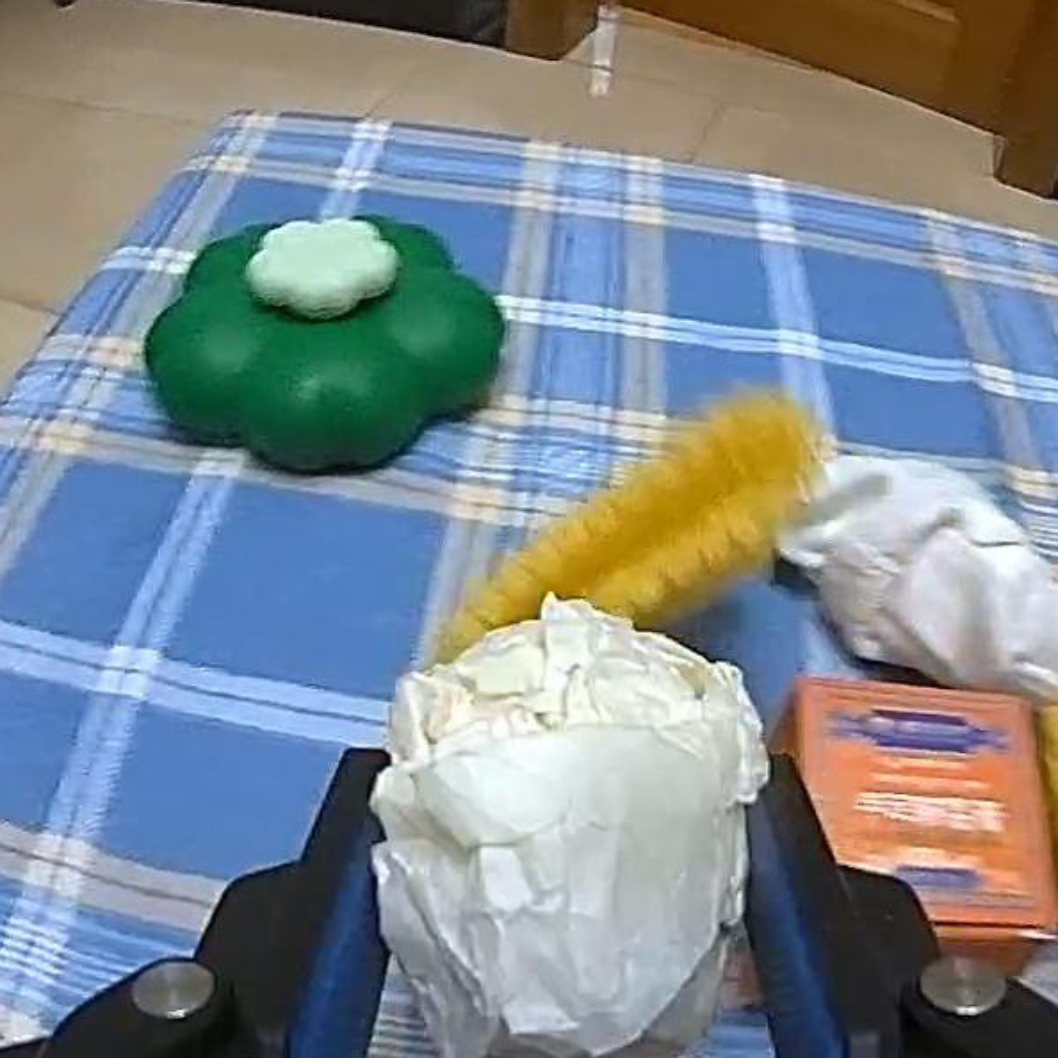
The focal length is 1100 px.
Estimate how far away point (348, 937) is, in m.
0.087
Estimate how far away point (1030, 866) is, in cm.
16.0
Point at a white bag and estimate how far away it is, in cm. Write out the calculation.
Pixel: (570, 773)
Endpoints: (377, 819), (744, 886)
Apparent size = sqrt((744 - 377)^2 + (886 - 819)^2) = 373 px
Physical size ≈ 3.5 cm
Depth = focal length * physical size / apparent size = 1100 * 3.5 / 373 = 10.3 cm
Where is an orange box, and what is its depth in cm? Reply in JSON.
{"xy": [927, 782], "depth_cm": 17.0}
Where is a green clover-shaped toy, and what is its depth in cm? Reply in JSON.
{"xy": [303, 348], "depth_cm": 26.2}
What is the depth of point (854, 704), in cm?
18.0
